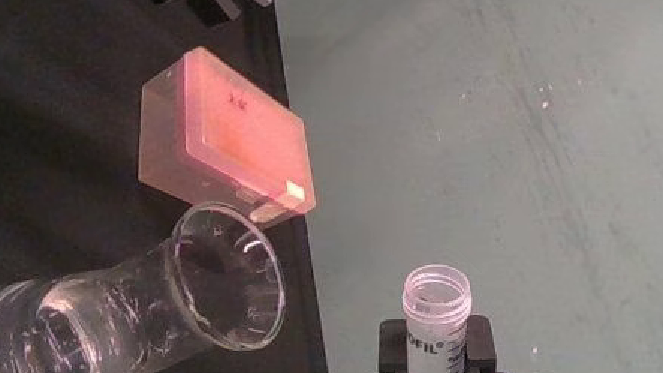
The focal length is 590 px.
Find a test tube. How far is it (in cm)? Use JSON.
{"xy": [437, 301], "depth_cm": 14.8}
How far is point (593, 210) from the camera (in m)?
0.748
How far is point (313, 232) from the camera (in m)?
0.949
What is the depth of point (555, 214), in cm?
76.9
